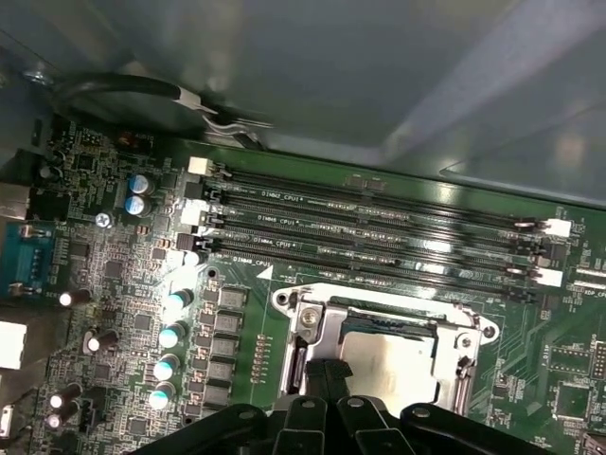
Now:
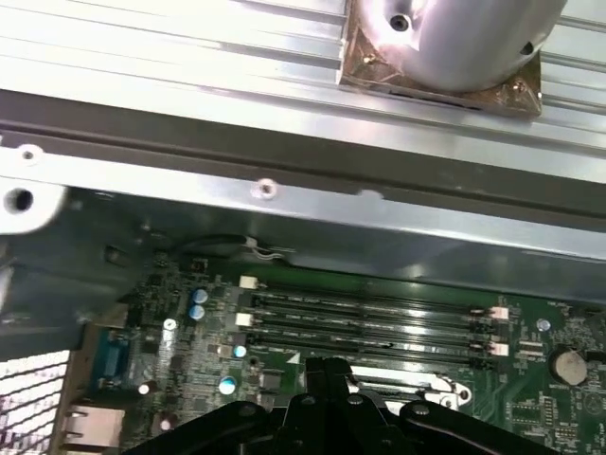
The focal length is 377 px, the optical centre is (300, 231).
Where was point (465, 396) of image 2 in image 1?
[490, 334]
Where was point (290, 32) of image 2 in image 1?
out of view
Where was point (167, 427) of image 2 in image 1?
[96, 346]
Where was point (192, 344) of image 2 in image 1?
[134, 247]
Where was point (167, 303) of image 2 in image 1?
[100, 193]
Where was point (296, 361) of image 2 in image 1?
[268, 276]
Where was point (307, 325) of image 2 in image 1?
[284, 230]
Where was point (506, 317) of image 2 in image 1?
[564, 233]
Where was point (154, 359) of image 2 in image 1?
[86, 264]
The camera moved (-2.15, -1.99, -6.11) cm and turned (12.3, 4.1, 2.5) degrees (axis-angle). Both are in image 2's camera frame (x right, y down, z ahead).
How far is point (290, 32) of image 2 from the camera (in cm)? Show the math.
In image 1: out of view, so can't triangulate
Depth ≈ 29.1 cm
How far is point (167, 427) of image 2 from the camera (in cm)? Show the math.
In image 1: (96, 346)
Lens distortion: small
Corrected for the turn = (96, 346) rotated by (-12.3, -4.1, -2.5) degrees = (44, 461)
Shift in x = 44 - 167 = -123 px
Pixels from centre = 44 - 300 = -256 px
Depth = (focal length * move right - pixels from centre * move ahead) / shift = (377 * (-2.15) - (-256) * (-6.11)) / (-123) = (-810.55 - 1564.16) / (-123) = -2374.71 / (-123) = 19.3 cm
